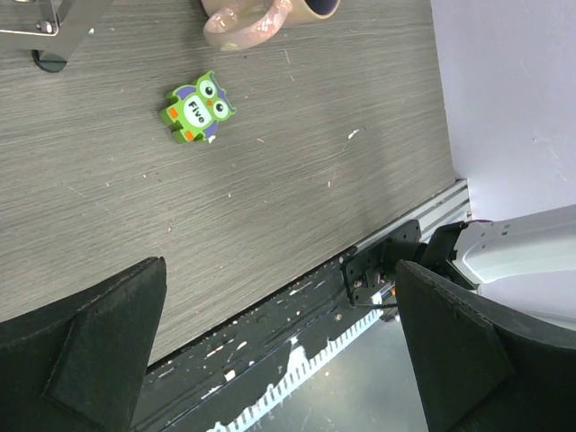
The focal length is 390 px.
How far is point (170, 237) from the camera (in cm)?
38.3
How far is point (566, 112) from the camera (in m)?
0.629
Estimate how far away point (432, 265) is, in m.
0.504
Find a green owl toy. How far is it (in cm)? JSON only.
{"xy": [200, 108], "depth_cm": 38.0}
